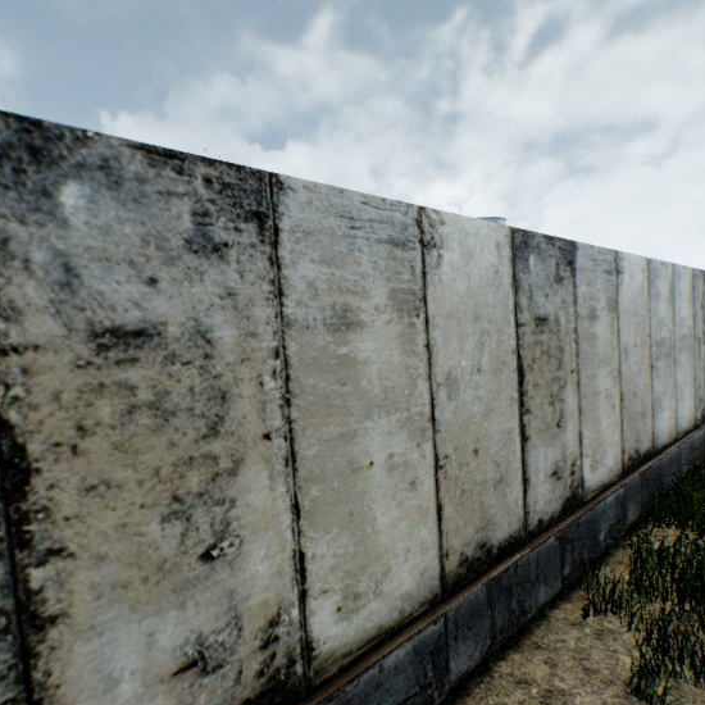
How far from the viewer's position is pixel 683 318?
7306mm

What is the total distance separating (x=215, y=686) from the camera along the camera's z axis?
1.96m

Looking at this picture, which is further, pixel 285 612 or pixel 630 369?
pixel 630 369

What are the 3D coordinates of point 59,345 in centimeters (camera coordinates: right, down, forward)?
(-117, -3, 161)

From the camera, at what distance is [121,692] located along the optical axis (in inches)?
66.9

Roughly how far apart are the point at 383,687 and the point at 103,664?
1.81 metres

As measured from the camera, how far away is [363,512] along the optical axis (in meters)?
2.59

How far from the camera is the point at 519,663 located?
11.4ft

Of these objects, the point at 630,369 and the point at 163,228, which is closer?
the point at 163,228

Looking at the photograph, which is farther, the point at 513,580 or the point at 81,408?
the point at 513,580

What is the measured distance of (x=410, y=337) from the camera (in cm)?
291

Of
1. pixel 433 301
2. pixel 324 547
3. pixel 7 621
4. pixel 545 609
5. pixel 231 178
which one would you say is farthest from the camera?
pixel 545 609

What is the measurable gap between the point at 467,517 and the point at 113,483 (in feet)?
8.58

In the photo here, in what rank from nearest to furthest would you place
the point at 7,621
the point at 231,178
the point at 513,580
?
1. the point at 7,621
2. the point at 231,178
3. the point at 513,580

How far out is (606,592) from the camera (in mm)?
4372

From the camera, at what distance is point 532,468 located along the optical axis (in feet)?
12.9

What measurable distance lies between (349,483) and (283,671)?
1.06 m

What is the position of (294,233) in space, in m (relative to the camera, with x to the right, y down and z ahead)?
(-0.33, -0.66, 2.32)

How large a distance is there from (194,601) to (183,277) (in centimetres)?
155

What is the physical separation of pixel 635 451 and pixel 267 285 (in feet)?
19.3

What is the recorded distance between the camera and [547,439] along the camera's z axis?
163 inches

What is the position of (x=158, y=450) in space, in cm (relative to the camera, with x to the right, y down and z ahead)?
(-89, 45, 183)

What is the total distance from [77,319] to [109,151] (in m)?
0.73
